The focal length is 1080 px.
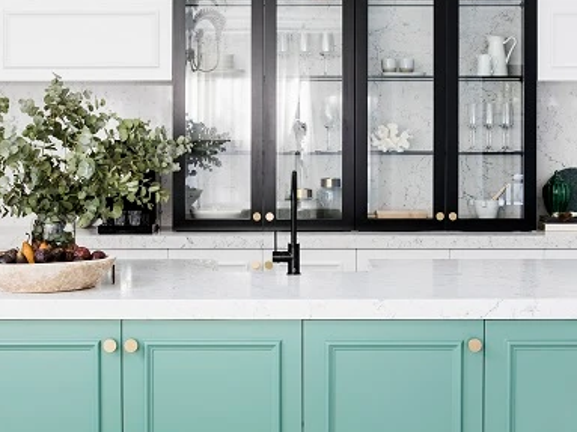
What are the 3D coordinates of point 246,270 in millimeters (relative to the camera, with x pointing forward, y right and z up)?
(3487, -135, -175)

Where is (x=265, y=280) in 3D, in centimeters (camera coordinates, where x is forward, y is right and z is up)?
(316, -6, -19)

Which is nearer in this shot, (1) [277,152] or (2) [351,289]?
(2) [351,289]

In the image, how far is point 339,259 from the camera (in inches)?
189

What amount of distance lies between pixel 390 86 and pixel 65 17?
5.00 feet

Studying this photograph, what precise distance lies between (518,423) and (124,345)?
107 centimetres

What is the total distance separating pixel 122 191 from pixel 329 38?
2209 mm

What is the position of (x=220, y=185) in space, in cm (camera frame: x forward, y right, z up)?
(500, -31, 14)

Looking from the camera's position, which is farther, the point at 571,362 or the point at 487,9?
the point at 487,9

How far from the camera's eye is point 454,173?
16.0 ft

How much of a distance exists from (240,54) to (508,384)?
8.38 ft

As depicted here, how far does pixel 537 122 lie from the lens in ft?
16.7

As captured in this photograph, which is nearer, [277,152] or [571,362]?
[571,362]

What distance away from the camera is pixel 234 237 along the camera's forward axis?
4834 mm

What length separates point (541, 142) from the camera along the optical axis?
5.39m

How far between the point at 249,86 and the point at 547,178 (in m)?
1.61

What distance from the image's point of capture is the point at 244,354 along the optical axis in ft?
9.44

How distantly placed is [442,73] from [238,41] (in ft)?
3.09

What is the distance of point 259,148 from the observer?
4.94 m

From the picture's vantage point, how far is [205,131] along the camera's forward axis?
4.98 m

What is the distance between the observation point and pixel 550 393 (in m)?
2.84
